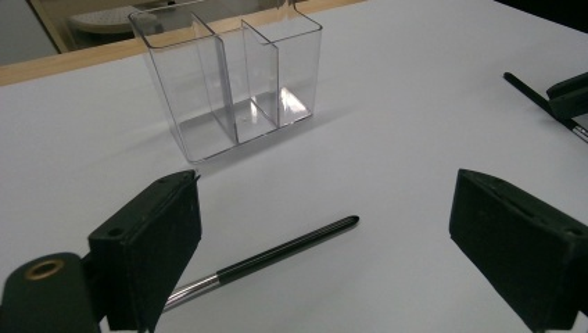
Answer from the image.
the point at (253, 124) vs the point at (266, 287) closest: The point at (266, 287).
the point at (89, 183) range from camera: 9.1in.
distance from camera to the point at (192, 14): 8.9in.
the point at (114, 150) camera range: 10.1in.
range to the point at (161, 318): 6.6in.
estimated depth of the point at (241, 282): 7.2in.
